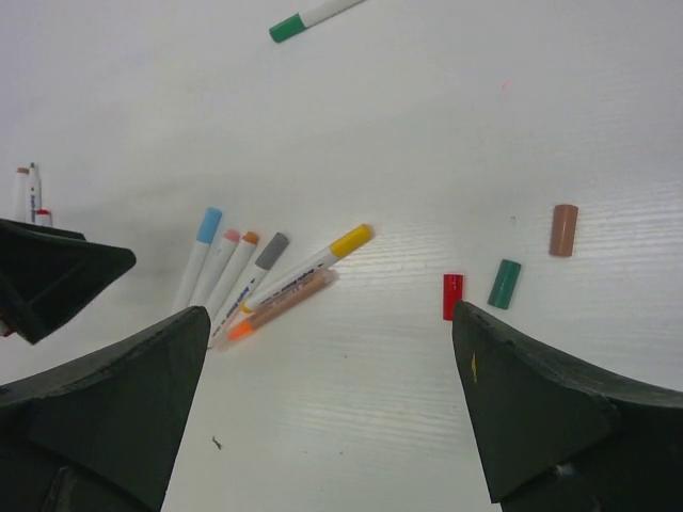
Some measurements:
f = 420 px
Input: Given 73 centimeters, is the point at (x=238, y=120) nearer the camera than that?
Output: Yes
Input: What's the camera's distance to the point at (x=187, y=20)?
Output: About 39.8 centimeters.
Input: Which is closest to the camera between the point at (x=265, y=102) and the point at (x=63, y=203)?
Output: The point at (x=265, y=102) is nearer.
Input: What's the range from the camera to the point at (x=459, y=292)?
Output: Roughly 27.5 centimeters from the viewpoint.
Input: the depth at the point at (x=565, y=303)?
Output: Approximately 25.2 centimeters.
